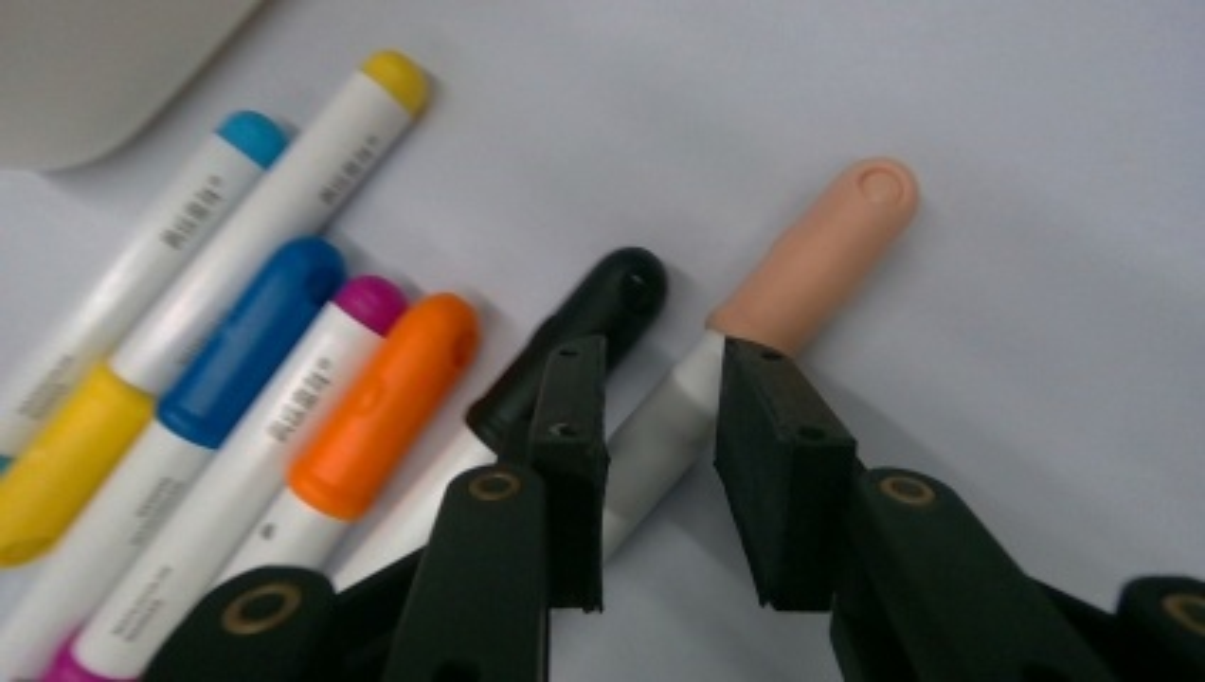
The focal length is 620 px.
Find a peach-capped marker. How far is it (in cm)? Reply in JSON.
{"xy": [814, 268], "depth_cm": 11.3}
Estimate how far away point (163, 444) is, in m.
0.12
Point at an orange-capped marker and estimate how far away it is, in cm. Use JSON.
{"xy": [339, 470], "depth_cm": 11.6}
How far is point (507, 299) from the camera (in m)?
0.13
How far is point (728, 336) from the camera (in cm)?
11.2
